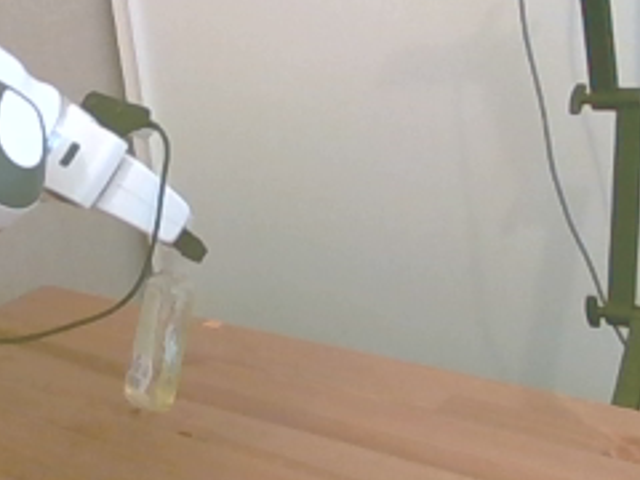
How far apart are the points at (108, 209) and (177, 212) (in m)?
0.059
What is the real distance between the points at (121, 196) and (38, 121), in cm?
9.5
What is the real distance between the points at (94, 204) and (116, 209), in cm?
1.8
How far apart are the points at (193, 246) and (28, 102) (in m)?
0.257
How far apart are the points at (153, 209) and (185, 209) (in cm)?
3.0
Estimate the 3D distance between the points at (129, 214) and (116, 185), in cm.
2.6
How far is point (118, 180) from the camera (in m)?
0.840
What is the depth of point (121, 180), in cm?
83.9
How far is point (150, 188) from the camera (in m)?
0.845
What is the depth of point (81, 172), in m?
0.830
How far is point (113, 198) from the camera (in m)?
0.837
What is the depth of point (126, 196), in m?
0.838
